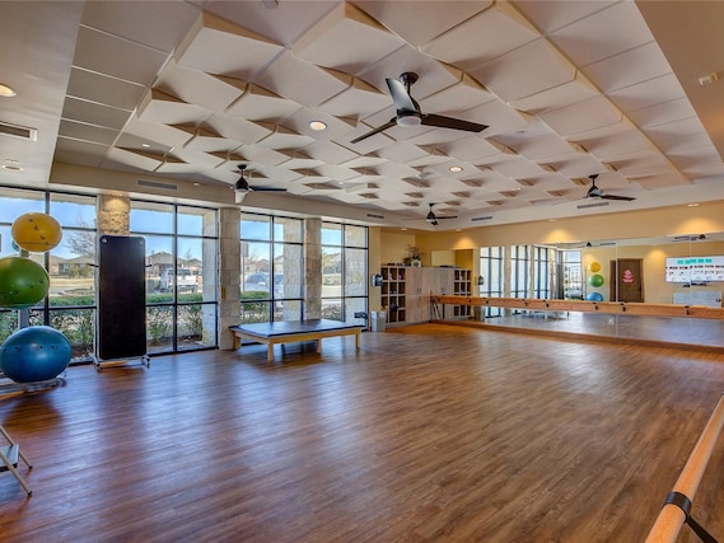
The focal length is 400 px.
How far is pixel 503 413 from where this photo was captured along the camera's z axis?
4707mm

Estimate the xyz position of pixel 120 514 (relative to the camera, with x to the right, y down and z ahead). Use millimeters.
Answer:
(-1646, 1652, 2670)

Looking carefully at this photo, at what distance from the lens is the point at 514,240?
38.8ft

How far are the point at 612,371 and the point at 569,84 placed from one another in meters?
4.98

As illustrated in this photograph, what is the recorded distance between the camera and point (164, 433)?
405 centimetres

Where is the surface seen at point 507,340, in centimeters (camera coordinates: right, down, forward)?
(361, 171, 1020)

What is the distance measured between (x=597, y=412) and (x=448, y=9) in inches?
178

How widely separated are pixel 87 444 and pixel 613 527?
440 centimetres

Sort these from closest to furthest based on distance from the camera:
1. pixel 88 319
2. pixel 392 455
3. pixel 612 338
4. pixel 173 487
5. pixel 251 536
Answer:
pixel 251 536, pixel 173 487, pixel 392 455, pixel 88 319, pixel 612 338

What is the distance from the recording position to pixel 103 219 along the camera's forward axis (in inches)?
279

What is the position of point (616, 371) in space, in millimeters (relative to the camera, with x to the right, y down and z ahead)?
(4200, 1663, 6834)

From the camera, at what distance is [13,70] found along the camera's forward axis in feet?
9.55

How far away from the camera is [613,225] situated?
10.0 meters

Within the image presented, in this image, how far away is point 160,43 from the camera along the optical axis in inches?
128

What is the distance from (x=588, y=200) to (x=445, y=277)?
17.5ft

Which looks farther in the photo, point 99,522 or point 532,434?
point 532,434

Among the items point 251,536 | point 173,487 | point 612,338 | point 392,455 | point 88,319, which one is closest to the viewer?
point 251,536

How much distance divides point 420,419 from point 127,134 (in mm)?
5137

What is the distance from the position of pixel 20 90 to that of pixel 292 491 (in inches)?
154

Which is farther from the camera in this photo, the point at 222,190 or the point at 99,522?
the point at 222,190

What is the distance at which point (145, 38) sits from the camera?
10.4 feet

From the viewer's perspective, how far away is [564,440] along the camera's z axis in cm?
398

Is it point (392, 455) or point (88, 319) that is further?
point (88, 319)
